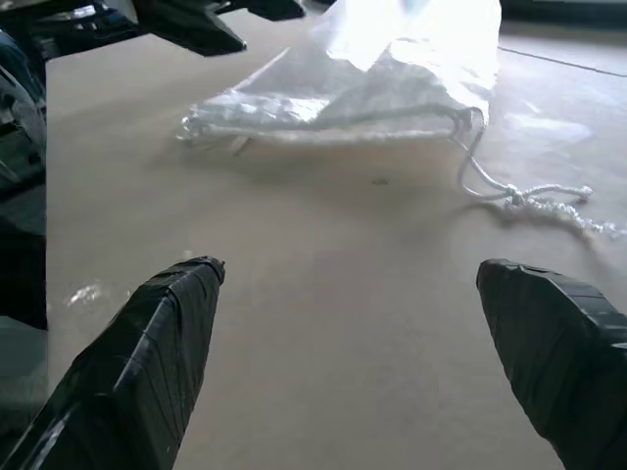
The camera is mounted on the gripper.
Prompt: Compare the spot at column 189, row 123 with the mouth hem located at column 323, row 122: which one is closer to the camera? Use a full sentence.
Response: Measured from the camera, the closer of the spot at column 189, row 123 and the mouth hem located at column 323, row 122 is the mouth hem located at column 323, row 122.

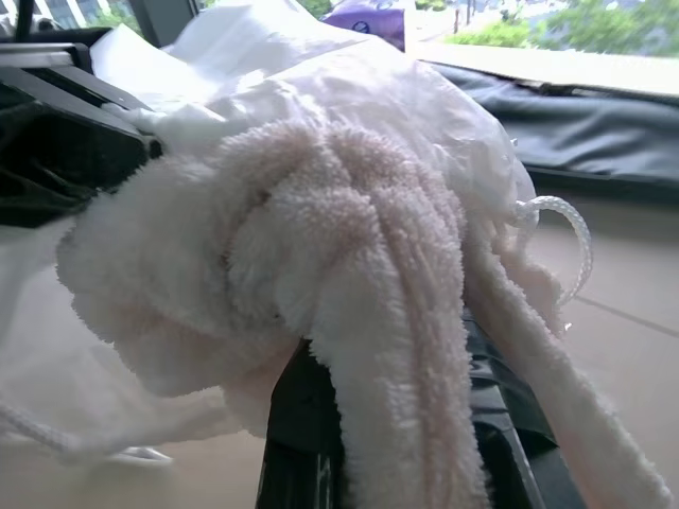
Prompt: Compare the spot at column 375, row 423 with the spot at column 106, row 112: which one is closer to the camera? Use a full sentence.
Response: Measured from the camera, the closer of the spot at column 375, row 423 and the spot at column 106, row 112 is the spot at column 375, row 423.

